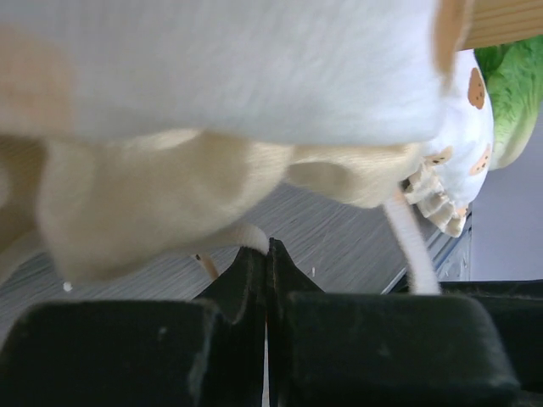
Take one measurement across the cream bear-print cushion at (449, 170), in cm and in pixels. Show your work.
Actual size ≈ 16.3 cm
Opposite edges: (431, 220), (483, 83)
Size in pixels = √((483 − 431)² + (220 − 83)²) = 147 px
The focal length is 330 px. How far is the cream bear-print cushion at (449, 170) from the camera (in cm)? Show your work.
Depth = focal length × actual size ÷ size in pixels = 330 × 16.3 ÷ 147 = 36.6 cm
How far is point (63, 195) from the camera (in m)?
0.062
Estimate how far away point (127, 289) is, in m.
0.174
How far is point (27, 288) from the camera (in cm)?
14.3
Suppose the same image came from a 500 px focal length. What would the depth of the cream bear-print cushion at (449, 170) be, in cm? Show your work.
Depth = focal length × actual size ÷ size in pixels = 500 × 16.3 ÷ 147 = 55.4 cm
